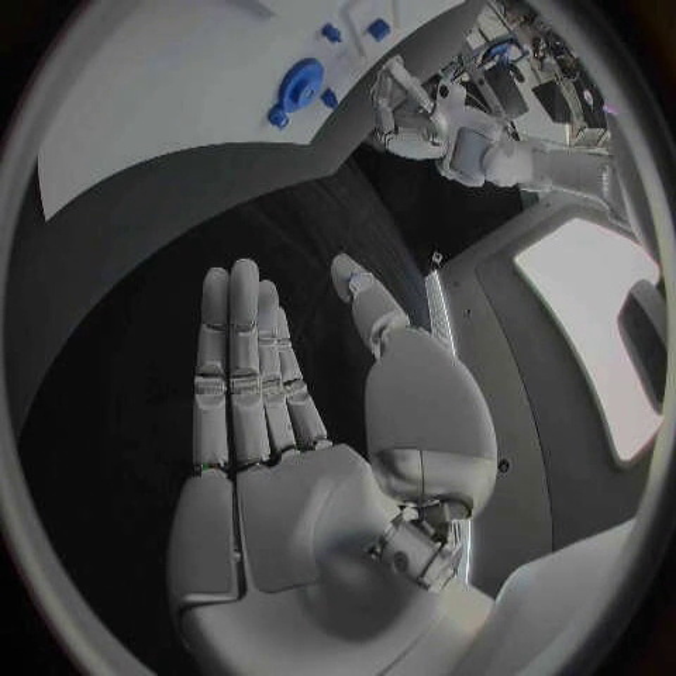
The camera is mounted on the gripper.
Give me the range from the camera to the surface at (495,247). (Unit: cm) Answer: Somewhere near 173.2 cm.
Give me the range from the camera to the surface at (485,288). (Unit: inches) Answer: I'd estimate 66.3 in.
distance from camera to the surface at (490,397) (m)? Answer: It's about 1.248 m away.
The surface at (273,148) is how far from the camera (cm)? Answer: It's about 24.1 cm away.
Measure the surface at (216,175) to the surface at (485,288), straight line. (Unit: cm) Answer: Looks like 239.2 cm.
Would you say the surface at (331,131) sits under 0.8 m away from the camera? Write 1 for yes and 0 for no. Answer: 1
